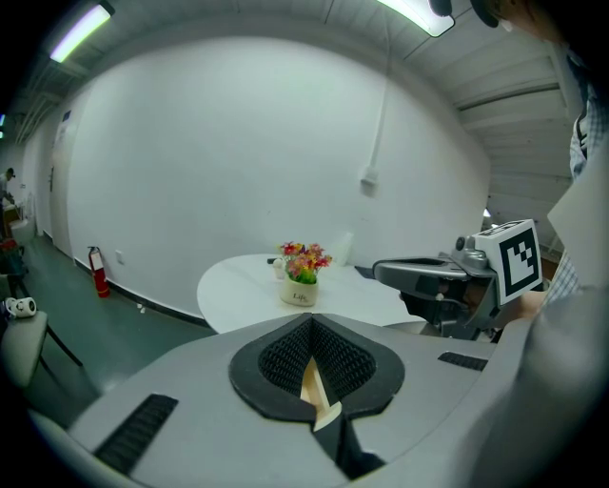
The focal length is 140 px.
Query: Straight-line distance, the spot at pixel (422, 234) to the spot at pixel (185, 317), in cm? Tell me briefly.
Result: The distance from the spot at pixel (422, 234) to the spot at pixel (185, 317) is 200.2 centimeters.
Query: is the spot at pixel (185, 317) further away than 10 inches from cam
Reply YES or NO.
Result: YES
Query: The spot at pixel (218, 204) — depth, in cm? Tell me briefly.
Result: The spot at pixel (218, 204) has a depth from the camera of 71.2 centimeters.
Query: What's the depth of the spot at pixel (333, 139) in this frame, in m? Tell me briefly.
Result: In camera coordinates, the spot at pixel (333, 139) has a depth of 0.717 meters.
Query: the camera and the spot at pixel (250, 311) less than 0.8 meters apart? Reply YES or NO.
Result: YES
